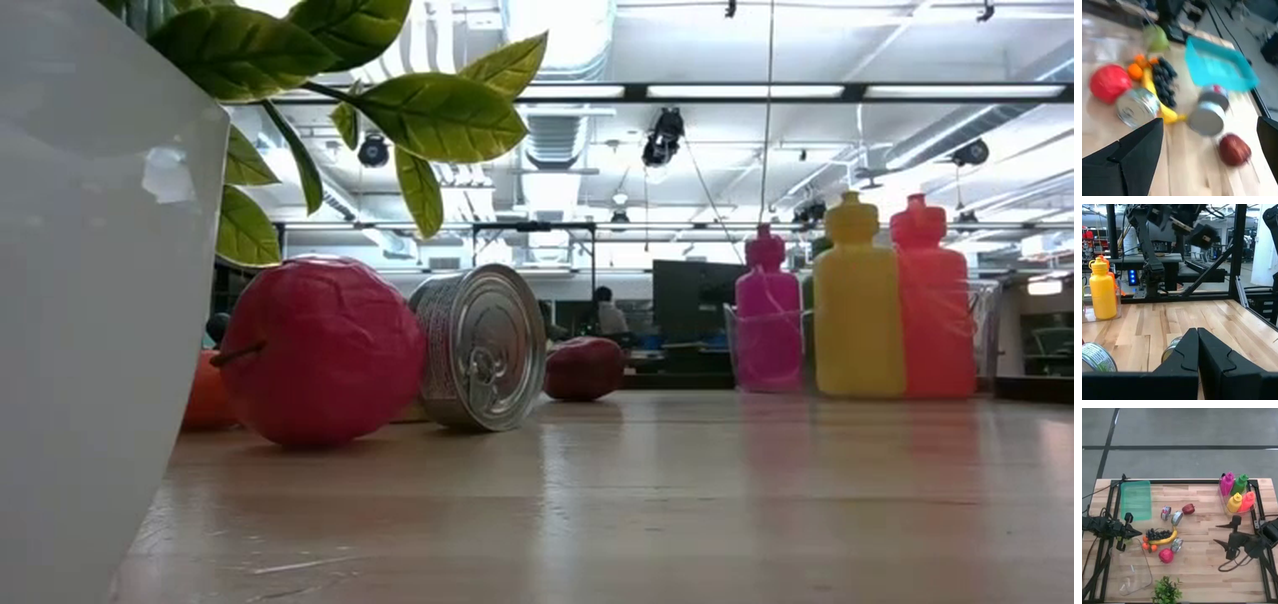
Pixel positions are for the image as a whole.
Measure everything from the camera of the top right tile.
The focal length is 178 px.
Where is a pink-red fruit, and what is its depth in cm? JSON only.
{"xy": [1108, 82], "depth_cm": 33.6}
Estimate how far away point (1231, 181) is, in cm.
39.6
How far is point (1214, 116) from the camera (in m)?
0.400
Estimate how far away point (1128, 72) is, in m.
0.440
